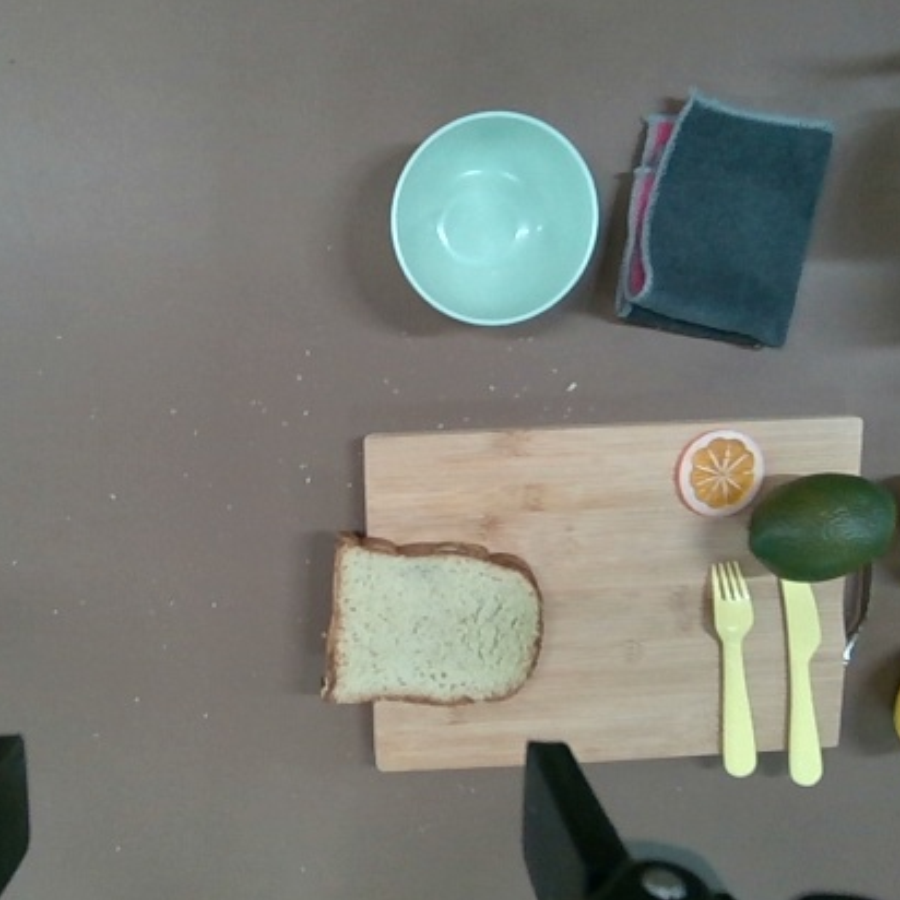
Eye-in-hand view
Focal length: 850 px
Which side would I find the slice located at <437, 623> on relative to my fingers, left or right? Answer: Right.
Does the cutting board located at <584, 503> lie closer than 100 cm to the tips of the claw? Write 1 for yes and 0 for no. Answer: 1
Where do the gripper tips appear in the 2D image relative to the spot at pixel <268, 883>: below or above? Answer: Above.
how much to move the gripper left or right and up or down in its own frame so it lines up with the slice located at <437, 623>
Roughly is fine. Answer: Right by 8 cm; down by 10 cm.
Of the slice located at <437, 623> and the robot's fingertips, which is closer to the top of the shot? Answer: The slice located at <437, 623>.
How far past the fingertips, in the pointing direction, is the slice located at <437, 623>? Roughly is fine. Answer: 38 cm.
